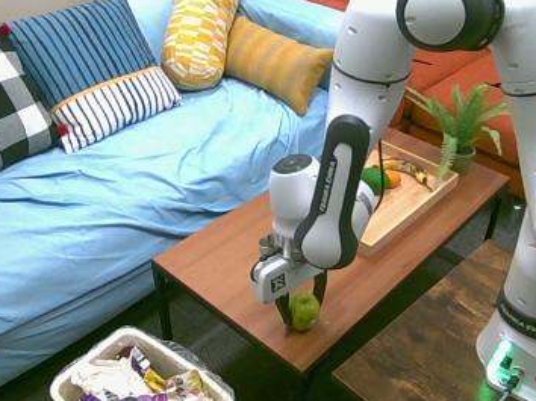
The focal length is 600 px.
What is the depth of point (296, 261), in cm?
107.7
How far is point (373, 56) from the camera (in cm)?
81.3
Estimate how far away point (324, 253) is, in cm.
92.0
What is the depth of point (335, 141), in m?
0.855
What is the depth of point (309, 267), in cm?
111.2
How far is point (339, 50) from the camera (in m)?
0.850
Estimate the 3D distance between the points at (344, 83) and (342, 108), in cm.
3.4
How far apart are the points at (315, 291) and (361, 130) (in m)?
0.443
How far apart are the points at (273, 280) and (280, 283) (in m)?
0.019
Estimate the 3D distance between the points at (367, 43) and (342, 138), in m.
0.133
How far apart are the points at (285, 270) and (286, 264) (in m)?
0.015
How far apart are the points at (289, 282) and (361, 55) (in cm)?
45.4
